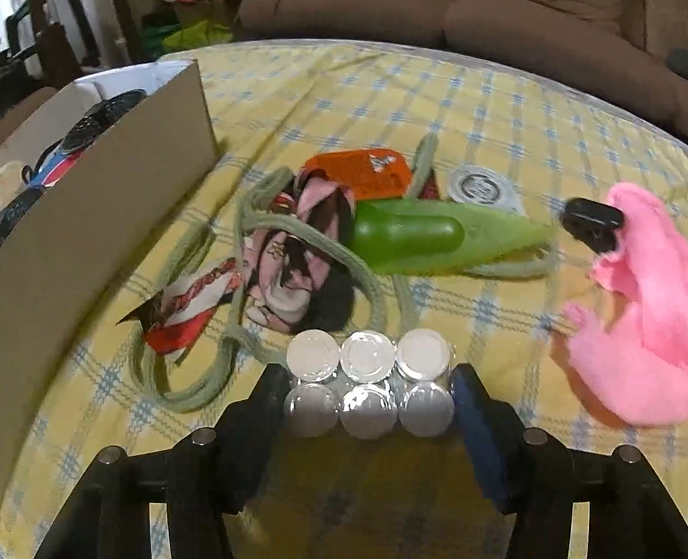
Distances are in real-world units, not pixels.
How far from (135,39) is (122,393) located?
135.0cm

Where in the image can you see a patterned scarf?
[277,269]

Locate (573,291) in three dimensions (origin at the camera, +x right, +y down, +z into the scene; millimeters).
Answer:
(107, 6, 134)

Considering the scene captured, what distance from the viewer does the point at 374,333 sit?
0.385 feet

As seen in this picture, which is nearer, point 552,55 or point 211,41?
point 552,55

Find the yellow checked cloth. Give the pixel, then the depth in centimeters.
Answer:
(377, 92), 24.9 centimeters

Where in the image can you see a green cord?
[214, 382]

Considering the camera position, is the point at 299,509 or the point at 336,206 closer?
the point at 299,509

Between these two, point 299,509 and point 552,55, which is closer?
point 299,509

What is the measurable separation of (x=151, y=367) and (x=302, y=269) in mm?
78

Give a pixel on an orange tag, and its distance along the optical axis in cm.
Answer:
(360,172), 16.2 cm

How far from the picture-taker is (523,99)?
9.63 inches

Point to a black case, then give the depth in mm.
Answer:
(593, 219), 142 mm

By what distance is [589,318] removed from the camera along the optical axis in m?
0.10

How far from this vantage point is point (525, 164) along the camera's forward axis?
191mm

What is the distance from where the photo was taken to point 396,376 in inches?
4.51

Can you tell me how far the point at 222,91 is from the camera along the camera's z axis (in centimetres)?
27.5

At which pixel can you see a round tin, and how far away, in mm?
(482, 189), 149 mm

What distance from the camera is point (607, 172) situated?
186mm

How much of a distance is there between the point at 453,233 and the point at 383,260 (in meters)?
0.03

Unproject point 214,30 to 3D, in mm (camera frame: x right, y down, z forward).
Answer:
(-482, -887, 915)

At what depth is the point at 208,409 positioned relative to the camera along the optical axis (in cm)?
11.9

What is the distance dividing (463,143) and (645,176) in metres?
0.16
